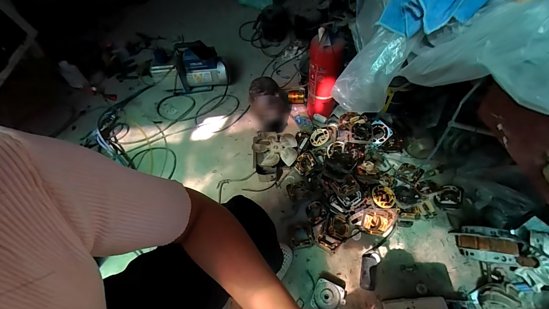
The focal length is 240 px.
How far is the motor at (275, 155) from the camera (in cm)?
102.0
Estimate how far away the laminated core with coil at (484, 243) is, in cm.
73.3
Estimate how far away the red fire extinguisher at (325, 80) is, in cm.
103.9
